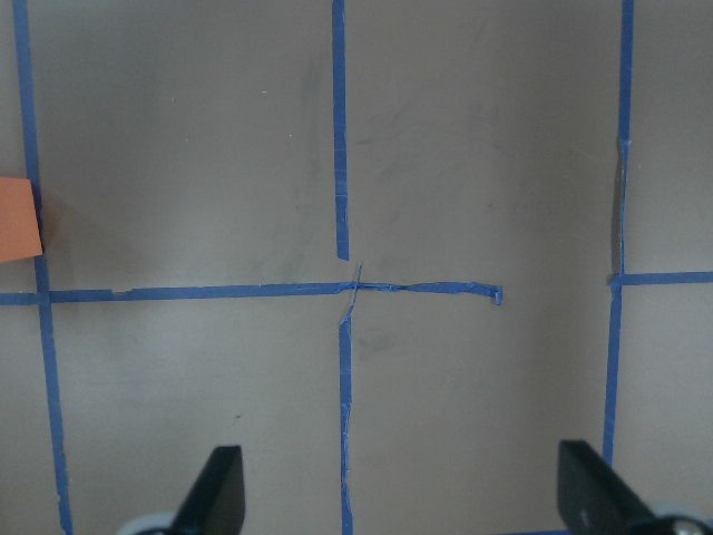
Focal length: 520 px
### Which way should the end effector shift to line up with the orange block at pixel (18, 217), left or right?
left

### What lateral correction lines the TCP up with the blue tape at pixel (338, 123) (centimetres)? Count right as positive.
-3.1

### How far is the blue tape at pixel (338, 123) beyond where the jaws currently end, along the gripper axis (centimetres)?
27.4

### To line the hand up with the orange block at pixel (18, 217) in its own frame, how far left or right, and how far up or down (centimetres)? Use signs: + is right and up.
-27.1, 7.2

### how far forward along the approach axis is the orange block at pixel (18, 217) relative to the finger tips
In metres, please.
0.234

